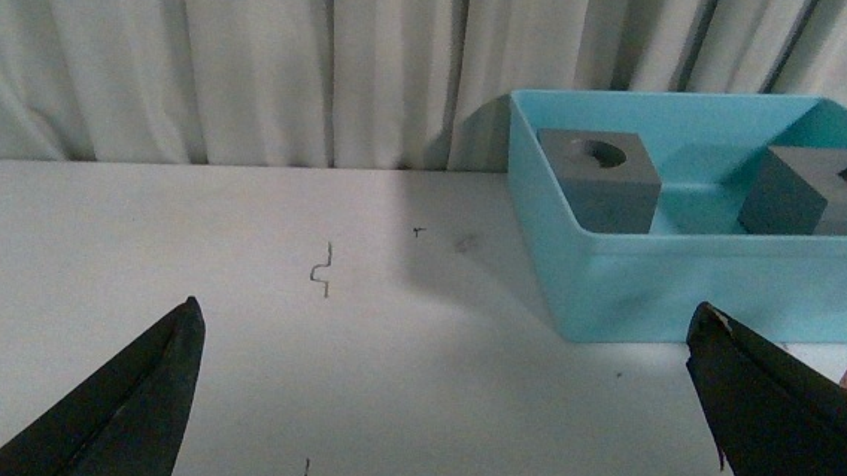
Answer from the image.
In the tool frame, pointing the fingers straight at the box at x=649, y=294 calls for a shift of 173 mm to the right and 195 mm down.
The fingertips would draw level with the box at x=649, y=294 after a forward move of 230 mm.
